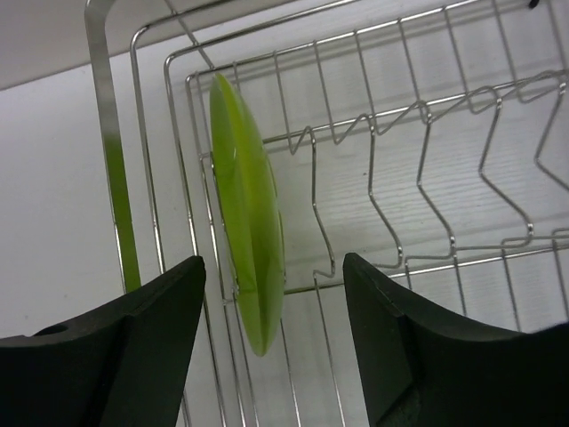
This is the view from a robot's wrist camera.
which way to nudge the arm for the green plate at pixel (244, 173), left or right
Left.
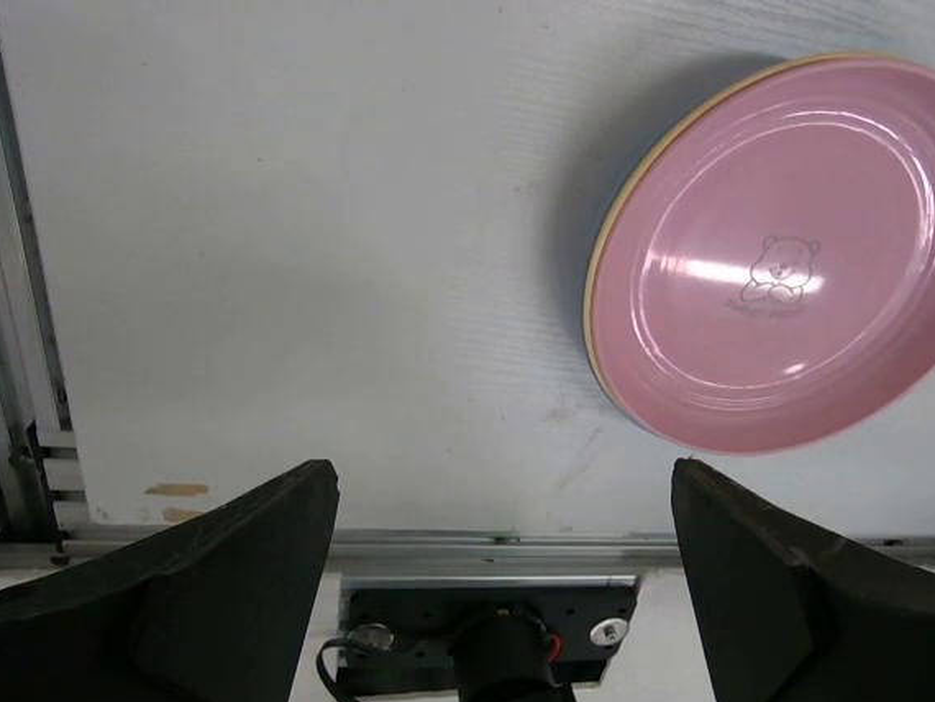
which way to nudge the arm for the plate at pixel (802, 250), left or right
Right.
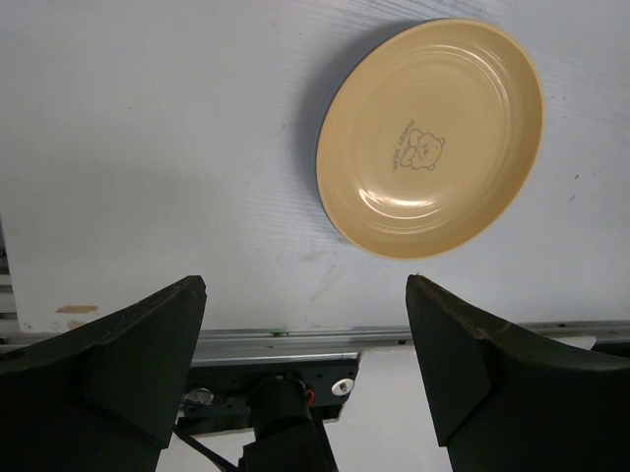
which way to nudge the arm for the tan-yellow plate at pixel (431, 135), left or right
Right.
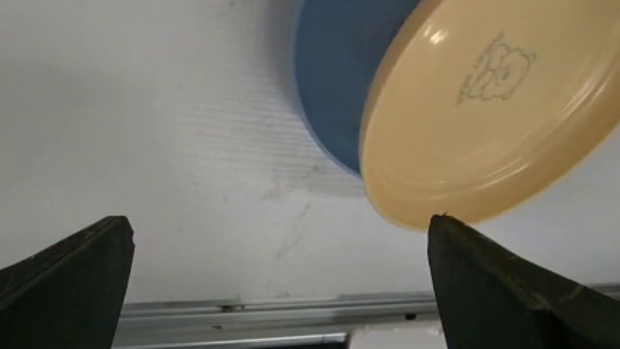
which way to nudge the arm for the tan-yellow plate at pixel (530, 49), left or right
Right.
